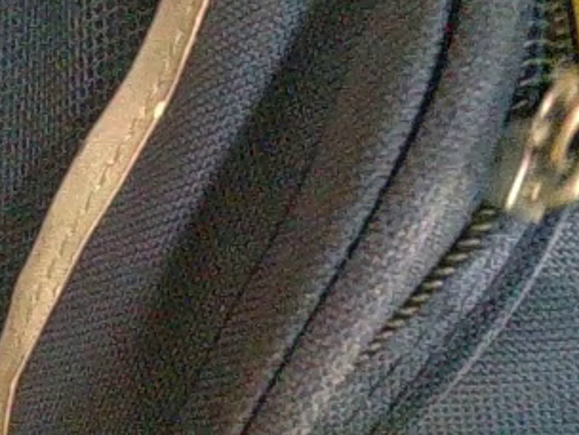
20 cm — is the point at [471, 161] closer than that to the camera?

Yes

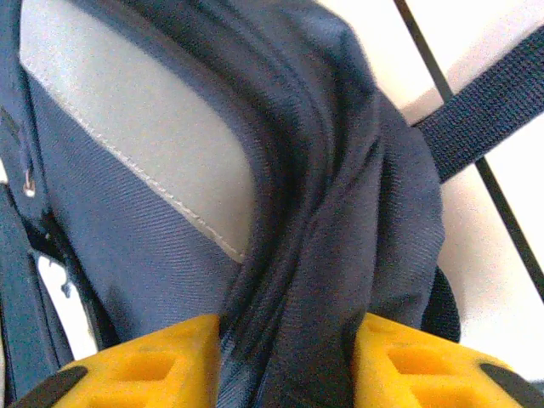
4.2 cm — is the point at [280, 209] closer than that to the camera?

No

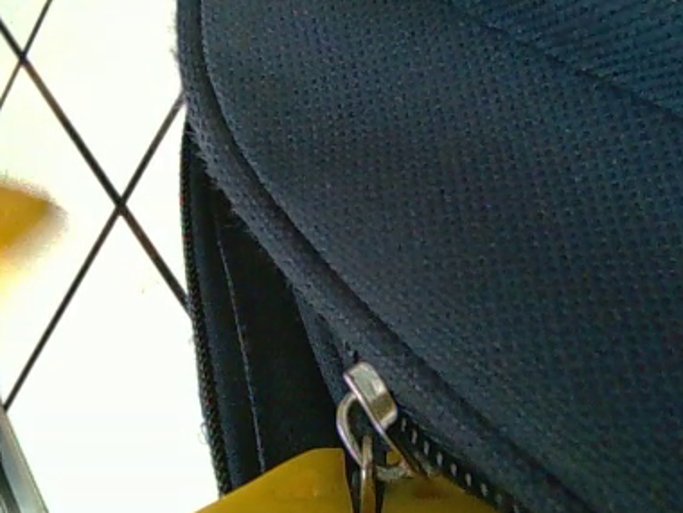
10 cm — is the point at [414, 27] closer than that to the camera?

Yes

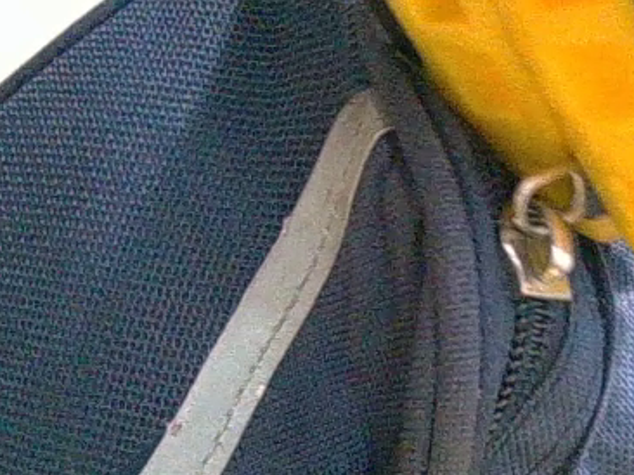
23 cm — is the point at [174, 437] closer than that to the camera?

Yes

